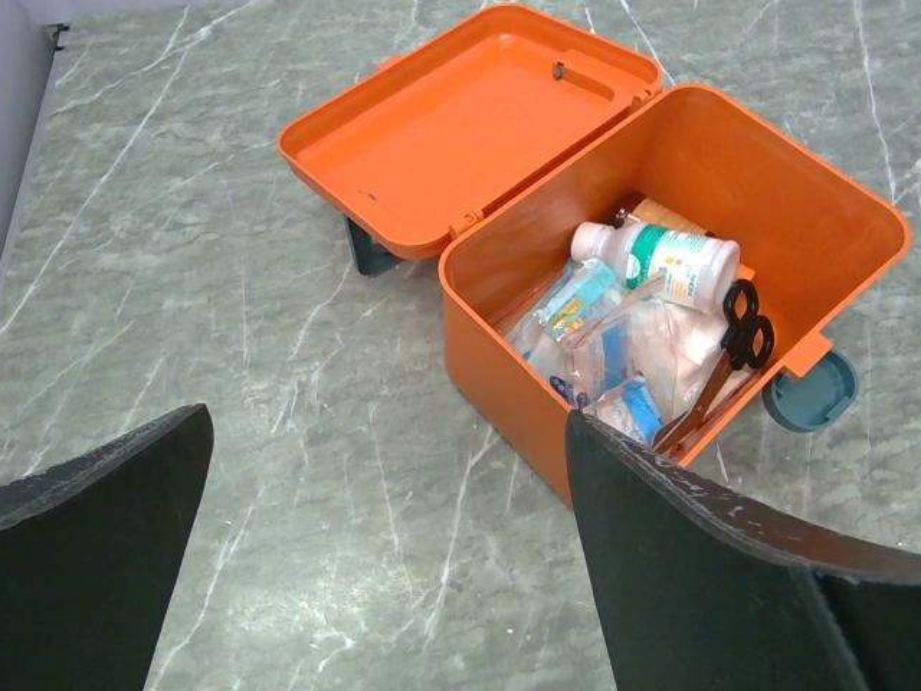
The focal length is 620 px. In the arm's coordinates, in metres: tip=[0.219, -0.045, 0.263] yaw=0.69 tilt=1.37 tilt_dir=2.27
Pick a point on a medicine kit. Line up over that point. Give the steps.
Medicine kit: at (491, 144)
Spot straight below the gripper: (405, 573)
Gap right in the image ~ 0.054 m
Gap up in the image ~ 0.254 m
Image right, in the arm's axes = (cos(yaw), sin(yaw)) = (cos(0.69), sin(0.69)) = (0.771, 0.637)
Image up, in the arm's axes = (-sin(yaw), cos(yaw)) = (-0.637, 0.771)
Move = gap right * image right + gap up * image up = 0.054 * (0.771, 0.637) + 0.254 * (-0.637, 0.771) = (-0.120, 0.230) m
Goal = tip + move = (0.219, -0.045) + (-0.120, 0.230) = (0.099, 0.185) m
Distance to move = sqrt((-0.120)**2 + 0.230**2) = 0.259 m
Lined up before moving (within 0.02 m)? 0.259 >= 0.02, so no
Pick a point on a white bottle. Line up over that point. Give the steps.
White bottle: at (639, 248)
Spot straight below the gripper: (405, 573)
Gap right in the image ~ 0.145 m
Gap up in the image ~ 0.184 m
Image right, in the arm's axes = (cos(yaw), sin(yaw)) = (cos(0.69), sin(0.69)) = (0.771, 0.637)
Image up, in the arm's axes = (-sin(yaw), cos(yaw)) = (-0.637, 0.771)
Move = gap right * image right + gap up * image up = 0.145 * (0.771, 0.637) + 0.184 * (-0.637, 0.771) = (-0.005, 0.234) m
Goal = tip + move = (0.219, -0.045) + (-0.005, 0.234) = (0.214, 0.189) m
Distance to move = sqrt((-0.005)**2 + 0.234**2) = 0.234 m
Lined up before moving (within 0.02 m)? 0.234 >= 0.02, so no
